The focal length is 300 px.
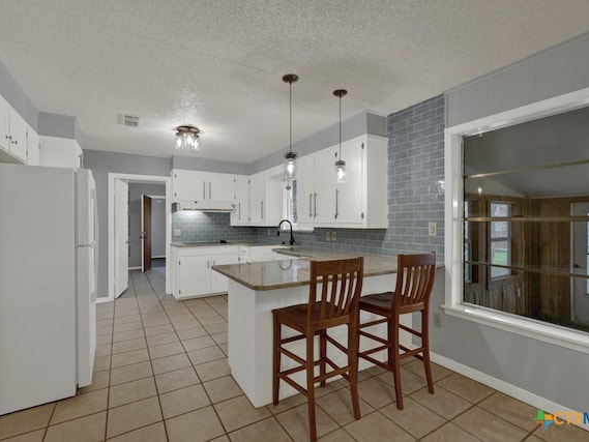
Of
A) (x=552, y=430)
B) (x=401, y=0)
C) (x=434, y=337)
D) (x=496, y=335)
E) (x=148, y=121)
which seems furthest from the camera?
(x=148, y=121)

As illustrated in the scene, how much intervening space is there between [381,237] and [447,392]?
1583mm

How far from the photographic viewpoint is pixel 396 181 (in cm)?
322

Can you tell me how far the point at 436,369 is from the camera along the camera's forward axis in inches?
105

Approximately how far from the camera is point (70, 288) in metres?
2.23

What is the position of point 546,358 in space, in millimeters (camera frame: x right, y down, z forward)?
(1730, 947, 2065)

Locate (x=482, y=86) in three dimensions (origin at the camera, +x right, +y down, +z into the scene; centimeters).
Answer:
(152, -109, 243)

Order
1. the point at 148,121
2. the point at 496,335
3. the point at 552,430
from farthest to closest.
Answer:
the point at 148,121 > the point at 496,335 > the point at 552,430

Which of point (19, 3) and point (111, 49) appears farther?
point (111, 49)

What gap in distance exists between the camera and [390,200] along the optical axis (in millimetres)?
3276

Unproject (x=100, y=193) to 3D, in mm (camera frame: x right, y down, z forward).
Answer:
(-3070, -443, 4801)

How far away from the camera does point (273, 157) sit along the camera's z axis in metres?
5.03

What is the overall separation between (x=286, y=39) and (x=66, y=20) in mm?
1288

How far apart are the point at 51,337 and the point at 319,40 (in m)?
2.77

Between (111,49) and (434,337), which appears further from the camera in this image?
(434,337)

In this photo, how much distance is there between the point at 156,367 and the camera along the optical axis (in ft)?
8.95

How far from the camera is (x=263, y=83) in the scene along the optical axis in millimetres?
2554

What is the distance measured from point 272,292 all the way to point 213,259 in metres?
3.25

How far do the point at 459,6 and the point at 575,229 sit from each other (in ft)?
5.38

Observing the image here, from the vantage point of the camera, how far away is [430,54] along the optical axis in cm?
211

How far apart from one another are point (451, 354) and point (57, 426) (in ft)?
9.81

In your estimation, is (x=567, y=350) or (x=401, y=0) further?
(x=567, y=350)

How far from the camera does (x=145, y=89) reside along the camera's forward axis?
8.71ft
